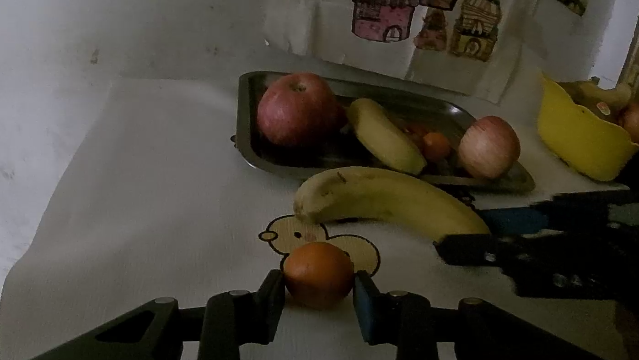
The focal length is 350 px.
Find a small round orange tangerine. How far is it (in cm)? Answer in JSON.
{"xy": [319, 272], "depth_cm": 15.0}
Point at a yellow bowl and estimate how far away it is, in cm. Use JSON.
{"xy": [583, 142], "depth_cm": 37.1}
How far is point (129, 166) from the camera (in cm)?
23.0
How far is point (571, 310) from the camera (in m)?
0.198
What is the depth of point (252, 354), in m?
0.144
